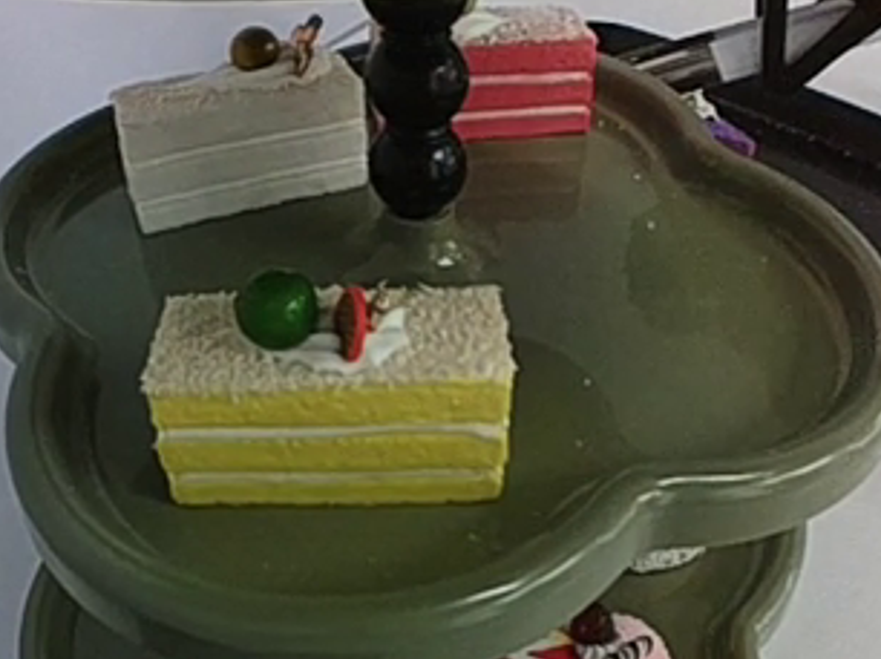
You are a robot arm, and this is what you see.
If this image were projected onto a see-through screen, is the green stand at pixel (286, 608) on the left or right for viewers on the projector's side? Left
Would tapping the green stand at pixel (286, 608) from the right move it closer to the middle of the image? No
